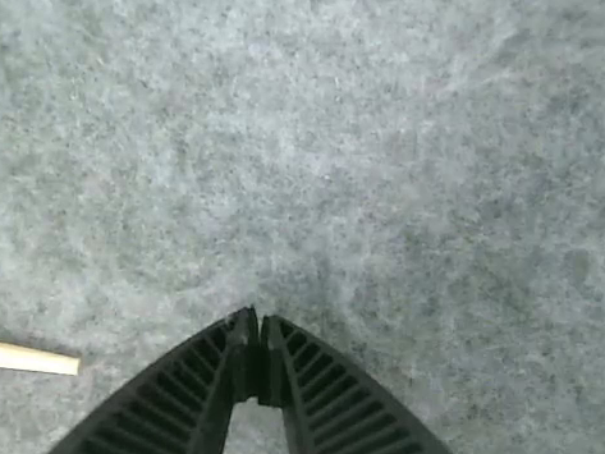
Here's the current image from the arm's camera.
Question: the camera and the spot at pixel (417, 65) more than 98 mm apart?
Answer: yes

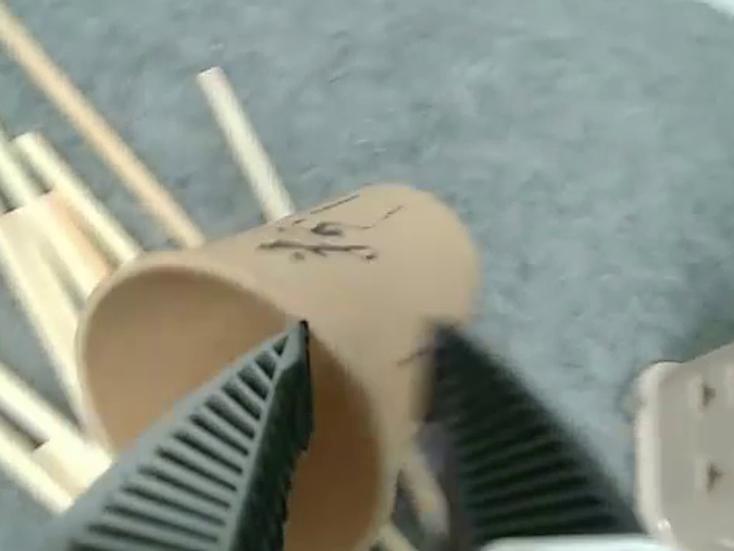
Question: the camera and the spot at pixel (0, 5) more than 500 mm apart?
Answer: no

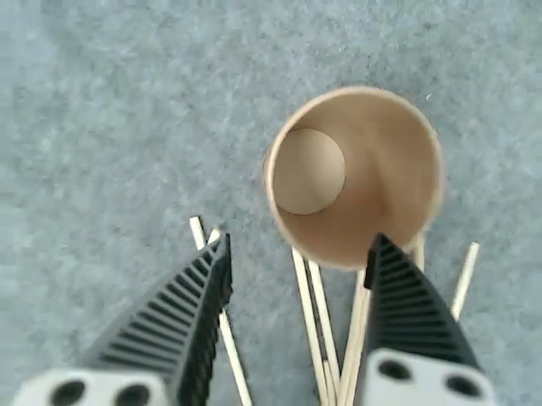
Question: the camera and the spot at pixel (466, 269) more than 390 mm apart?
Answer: no

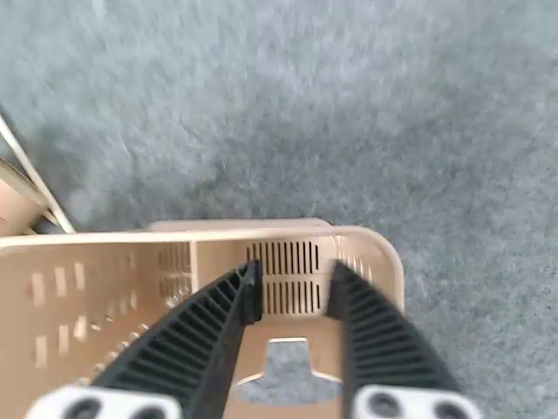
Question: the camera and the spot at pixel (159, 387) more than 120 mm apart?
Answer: no

